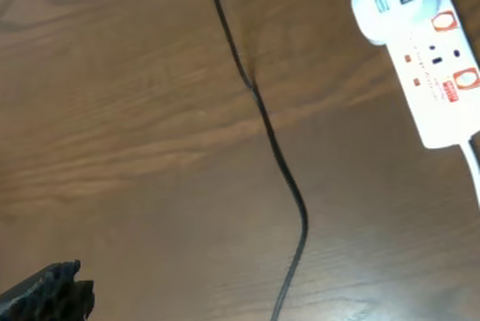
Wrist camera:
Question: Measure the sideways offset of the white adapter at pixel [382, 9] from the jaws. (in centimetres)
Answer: 7.1 centimetres to the right

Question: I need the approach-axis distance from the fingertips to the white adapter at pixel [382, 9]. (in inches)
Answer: 12.4 inches

